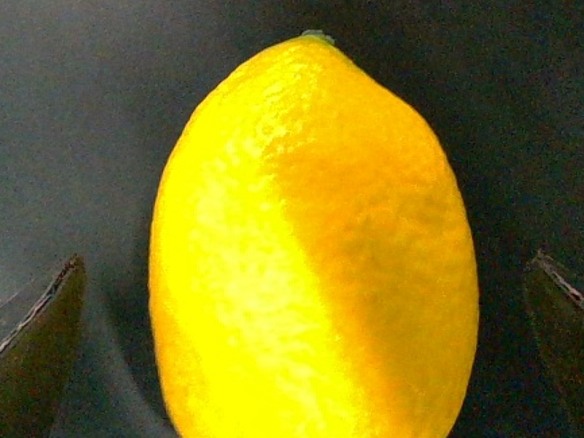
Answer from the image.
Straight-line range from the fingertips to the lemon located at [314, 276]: 2.3 cm.
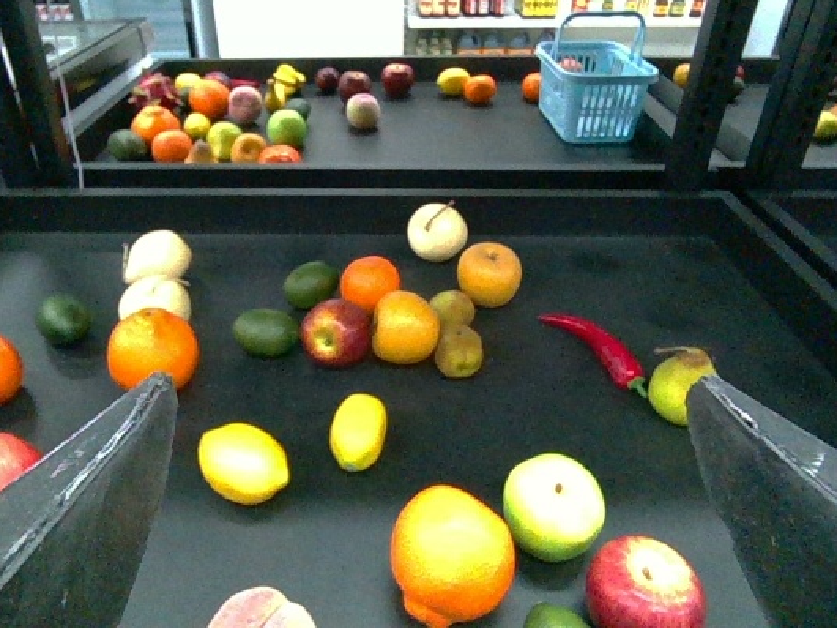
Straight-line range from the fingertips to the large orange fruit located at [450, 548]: 40.8 cm.
